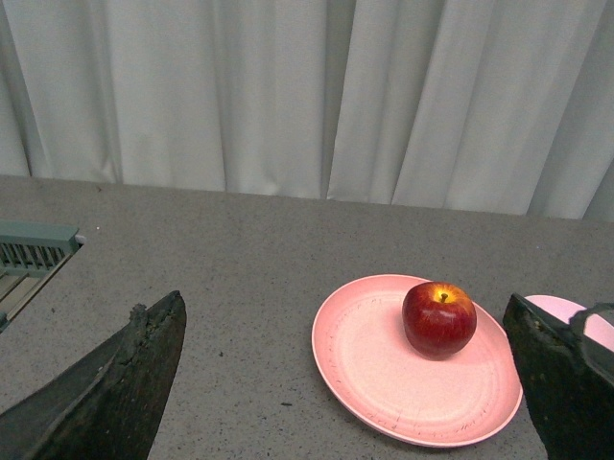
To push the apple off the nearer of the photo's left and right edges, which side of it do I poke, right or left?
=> left
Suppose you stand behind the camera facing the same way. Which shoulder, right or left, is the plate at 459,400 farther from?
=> left
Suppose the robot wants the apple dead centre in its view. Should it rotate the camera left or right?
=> right
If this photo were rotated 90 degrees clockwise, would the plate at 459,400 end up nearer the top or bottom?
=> bottom
